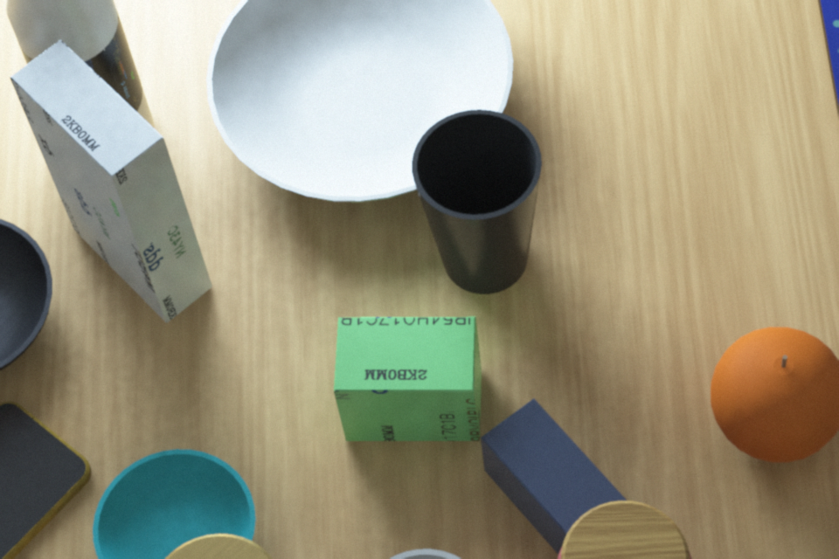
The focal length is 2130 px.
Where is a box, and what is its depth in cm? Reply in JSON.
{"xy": [408, 378], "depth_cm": 115.5}
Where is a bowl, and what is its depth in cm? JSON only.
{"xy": [350, 86], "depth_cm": 132.7}
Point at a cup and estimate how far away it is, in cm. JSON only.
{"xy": [479, 182], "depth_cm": 124.0}
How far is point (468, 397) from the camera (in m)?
1.156
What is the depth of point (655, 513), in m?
1.056
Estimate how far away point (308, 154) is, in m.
1.304
